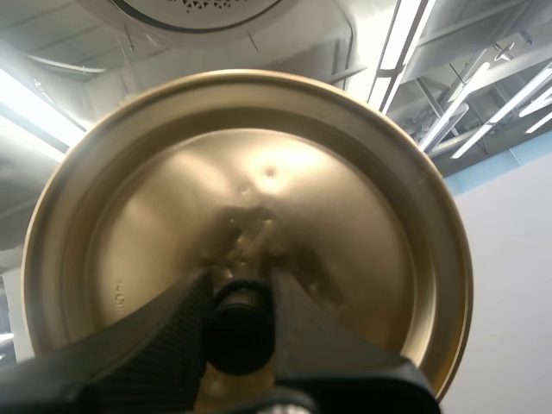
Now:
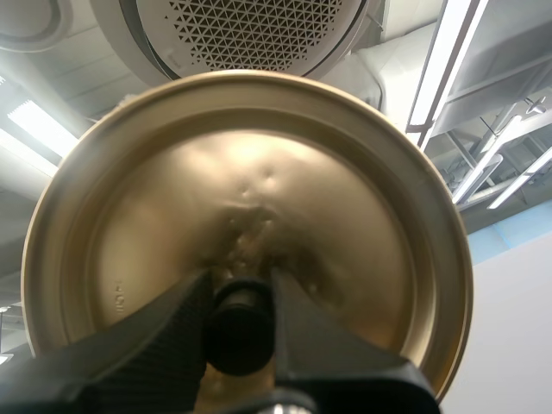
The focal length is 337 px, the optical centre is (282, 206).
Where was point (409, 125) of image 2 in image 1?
[379, 69]
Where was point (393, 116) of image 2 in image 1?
[363, 59]
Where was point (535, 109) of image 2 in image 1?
[503, 57]
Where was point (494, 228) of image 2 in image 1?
[456, 177]
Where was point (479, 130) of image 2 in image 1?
[447, 78]
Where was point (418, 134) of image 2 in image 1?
[388, 79]
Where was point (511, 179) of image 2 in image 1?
[474, 129]
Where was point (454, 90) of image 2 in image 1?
[426, 33]
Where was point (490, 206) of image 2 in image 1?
[453, 156]
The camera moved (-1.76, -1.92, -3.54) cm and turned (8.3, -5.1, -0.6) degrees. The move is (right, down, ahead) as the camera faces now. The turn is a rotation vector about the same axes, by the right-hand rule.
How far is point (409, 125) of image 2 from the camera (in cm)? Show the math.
Same point in image 1: (379, 69)
Lens distortion: small
Corrected for the turn = (379, 69) rotated by (-8.3, 5.1, 0.6) degrees = (408, 121)
Parallax in y = 121 - 125 = -4 px, too small to triangulate
Estimated depth ≈ 224.4 cm
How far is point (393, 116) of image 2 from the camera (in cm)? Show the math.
Same point in image 1: (363, 59)
Lens distortion: small
Corrected for the turn = (363, 59) rotated by (-8.3, 5.1, 0.6) degrees = (392, 112)
Parallax in y = 112 - 116 = -4 px, too small to triangulate
Estimated depth ≈ 236.8 cm
